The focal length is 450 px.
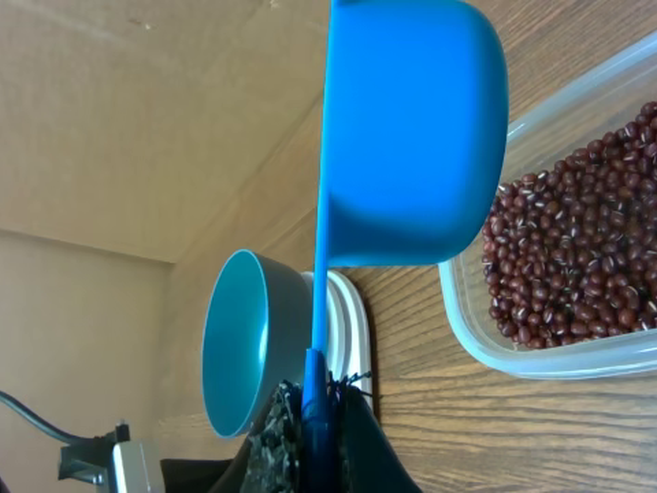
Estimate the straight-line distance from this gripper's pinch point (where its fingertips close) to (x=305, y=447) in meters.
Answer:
0.02

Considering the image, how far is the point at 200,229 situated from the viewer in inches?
37.91

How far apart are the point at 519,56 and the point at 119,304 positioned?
1.05 m

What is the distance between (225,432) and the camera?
392mm

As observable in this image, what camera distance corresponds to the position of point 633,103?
0.19 m

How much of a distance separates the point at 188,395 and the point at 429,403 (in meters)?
0.64

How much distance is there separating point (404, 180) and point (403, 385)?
0.925 feet

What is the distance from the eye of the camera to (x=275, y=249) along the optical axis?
2.014 ft

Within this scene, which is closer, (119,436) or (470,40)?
(470,40)

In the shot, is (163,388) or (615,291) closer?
(615,291)

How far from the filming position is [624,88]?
0.18 metres

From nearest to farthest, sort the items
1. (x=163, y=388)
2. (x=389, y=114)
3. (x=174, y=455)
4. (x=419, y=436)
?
(x=389, y=114) < (x=419, y=436) < (x=174, y=455) < (x=163, y=388)

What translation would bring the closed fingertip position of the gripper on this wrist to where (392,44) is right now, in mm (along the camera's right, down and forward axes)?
(14, -79, 2)

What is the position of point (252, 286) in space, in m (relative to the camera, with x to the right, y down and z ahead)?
(-0.079, 0.042, 0.462)

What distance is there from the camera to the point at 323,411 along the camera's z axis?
0.253 feet

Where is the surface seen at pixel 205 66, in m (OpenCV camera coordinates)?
(-0.150, -0.221, 0.543)

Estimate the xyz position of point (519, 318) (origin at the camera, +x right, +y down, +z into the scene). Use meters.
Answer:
(0.092, 0.035, 0.214)

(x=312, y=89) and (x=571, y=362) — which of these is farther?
(x=312, y=89)

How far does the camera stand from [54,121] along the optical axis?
0.63 meters

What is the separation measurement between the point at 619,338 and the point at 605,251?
0.05 meters

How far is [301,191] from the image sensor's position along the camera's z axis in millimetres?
580

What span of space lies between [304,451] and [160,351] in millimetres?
1137

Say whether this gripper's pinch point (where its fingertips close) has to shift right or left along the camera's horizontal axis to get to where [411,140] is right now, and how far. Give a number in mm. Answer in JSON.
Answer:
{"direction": "right", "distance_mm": 18}

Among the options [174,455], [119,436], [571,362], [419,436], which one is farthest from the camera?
[174,455]

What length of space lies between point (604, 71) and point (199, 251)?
88.5 cm

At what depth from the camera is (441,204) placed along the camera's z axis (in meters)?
0.10

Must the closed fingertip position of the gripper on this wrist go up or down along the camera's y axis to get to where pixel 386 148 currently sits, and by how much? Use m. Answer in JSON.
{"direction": "up", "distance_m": 0.056}
